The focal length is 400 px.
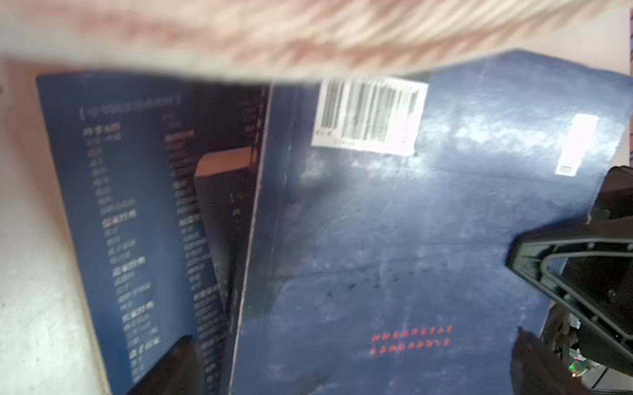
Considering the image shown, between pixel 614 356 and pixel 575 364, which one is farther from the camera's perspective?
pixel 575 364

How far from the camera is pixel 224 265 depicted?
0.592 ft

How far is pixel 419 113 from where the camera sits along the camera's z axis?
132 millimetres

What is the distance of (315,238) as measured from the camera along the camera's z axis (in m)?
0.147

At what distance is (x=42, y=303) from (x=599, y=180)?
223 mm

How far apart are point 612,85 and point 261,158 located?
14.3 cm

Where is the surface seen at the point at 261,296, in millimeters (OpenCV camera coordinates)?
(-19, 32, 153)

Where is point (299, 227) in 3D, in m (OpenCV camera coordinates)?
(-0.005, 0.009, 0.144)

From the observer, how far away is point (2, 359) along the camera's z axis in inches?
5.84

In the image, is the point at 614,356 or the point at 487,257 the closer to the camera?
the point at 487,257

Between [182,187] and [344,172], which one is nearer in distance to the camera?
[344,172]

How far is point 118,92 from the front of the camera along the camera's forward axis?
14.7 centimetres

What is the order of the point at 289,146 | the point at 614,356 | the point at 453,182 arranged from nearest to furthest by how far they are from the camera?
the point at 289,146 < the point at 453,182 < the point at 614,356

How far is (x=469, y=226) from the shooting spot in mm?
164

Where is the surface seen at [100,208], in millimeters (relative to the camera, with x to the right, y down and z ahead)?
(-76, 2, 153)

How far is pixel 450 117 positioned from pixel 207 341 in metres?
0.133

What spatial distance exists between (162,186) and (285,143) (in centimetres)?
6.2

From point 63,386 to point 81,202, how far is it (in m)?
0.061

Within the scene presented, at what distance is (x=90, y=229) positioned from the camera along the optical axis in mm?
152

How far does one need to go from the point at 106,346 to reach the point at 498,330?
6.51 inches

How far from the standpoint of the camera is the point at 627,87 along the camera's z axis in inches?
5.97

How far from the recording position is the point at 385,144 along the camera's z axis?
0.134m

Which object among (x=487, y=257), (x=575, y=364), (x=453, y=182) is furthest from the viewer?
(x=575, y=364)
